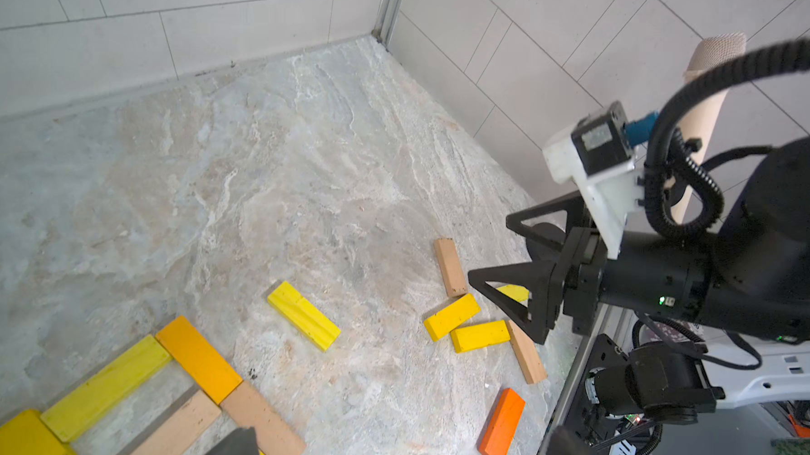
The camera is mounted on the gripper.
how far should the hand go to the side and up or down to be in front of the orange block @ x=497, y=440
Right by 4.7 inches; down by 10.4 inches

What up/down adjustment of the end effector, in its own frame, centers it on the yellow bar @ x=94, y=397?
Down by 4.9 inches

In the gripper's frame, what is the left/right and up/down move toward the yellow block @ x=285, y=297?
Left by 5.3 inches; down by 4.1 inches

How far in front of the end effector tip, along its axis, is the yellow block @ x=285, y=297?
9.3 inches

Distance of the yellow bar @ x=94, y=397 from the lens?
10.2 inches

